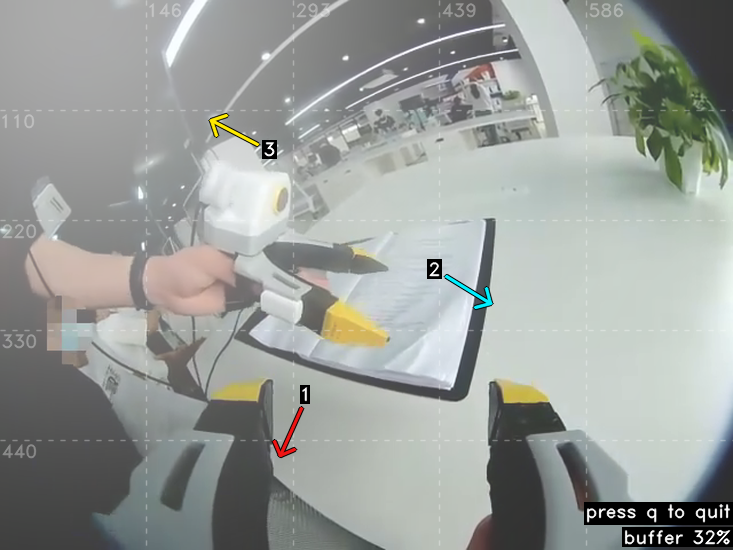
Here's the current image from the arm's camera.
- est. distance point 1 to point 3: 182.4 inches.
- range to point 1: 7.7 inches.
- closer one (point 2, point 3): Point 2.
